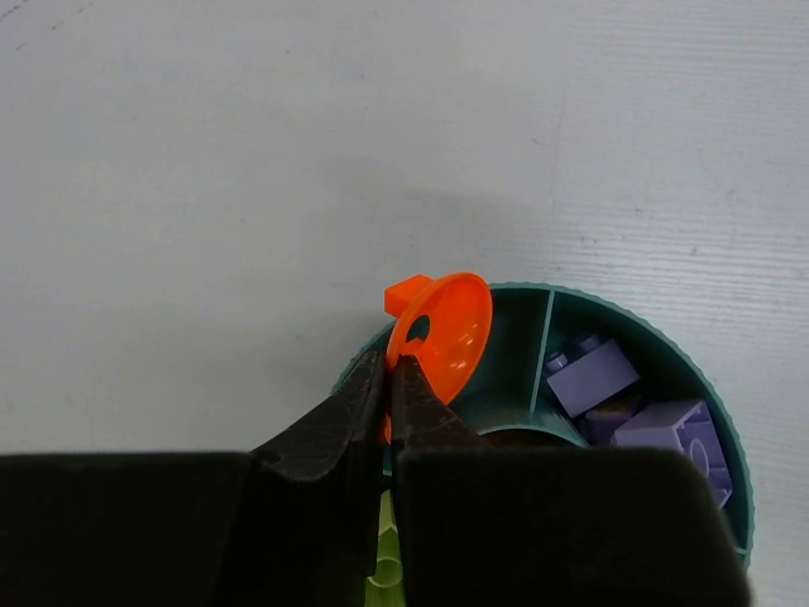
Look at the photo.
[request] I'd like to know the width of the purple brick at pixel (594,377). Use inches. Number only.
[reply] 1.2
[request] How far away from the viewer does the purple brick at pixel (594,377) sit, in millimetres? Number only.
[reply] 187
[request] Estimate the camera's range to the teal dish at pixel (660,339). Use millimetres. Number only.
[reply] 158
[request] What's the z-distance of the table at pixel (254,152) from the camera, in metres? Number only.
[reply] 0.288
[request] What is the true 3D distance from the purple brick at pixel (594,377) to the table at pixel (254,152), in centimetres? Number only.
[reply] 22.3
